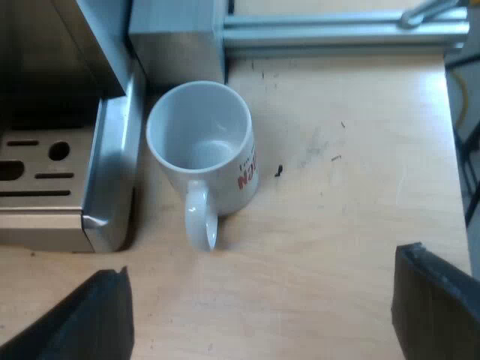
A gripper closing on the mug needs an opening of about 72 millimeters.
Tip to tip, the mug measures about 122 millimeters.
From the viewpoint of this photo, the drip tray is 382 millimeters away.
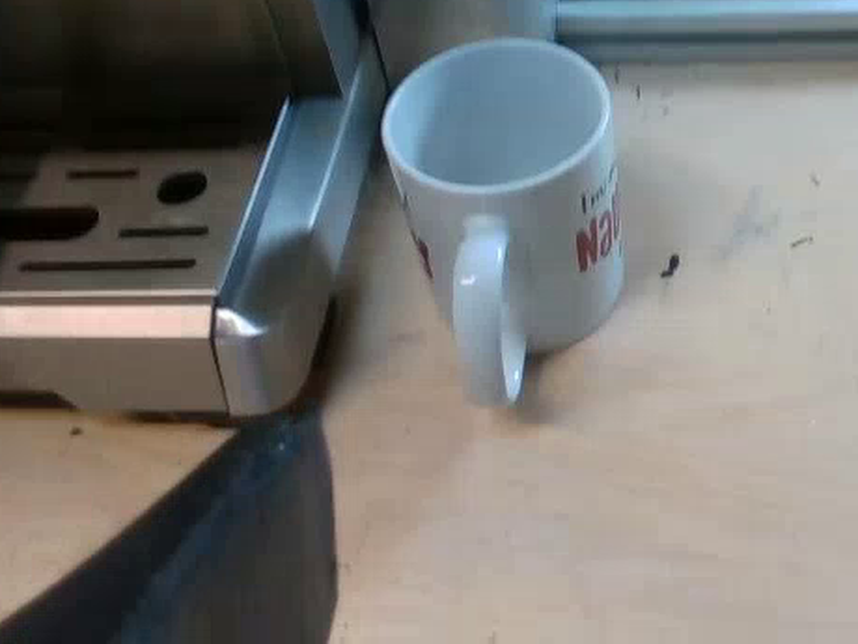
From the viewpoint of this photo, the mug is 394 millimeters away.
